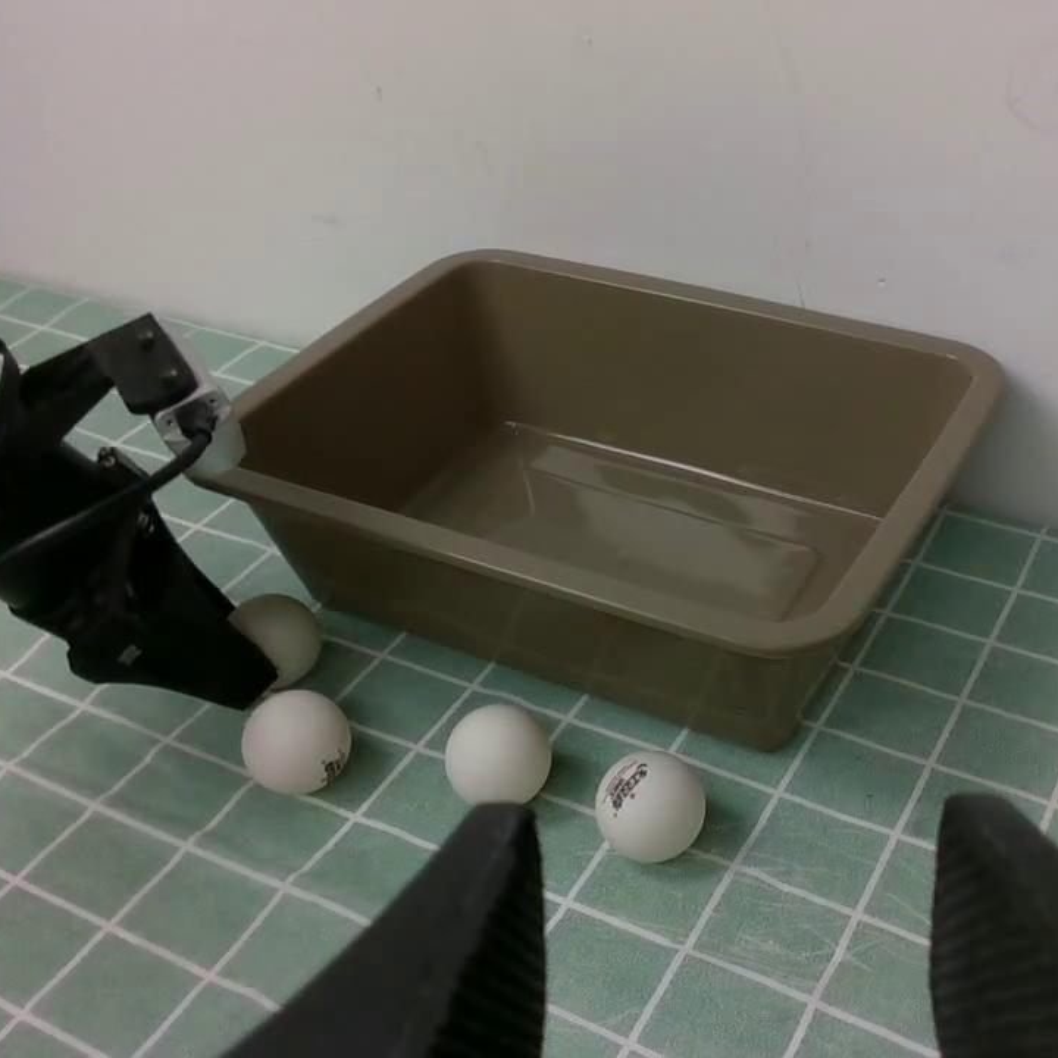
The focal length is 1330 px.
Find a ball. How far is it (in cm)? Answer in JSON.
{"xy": [647, 805], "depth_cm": 47.8}
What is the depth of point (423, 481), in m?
0.687
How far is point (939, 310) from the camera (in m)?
0.612
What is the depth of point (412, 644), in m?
0.607
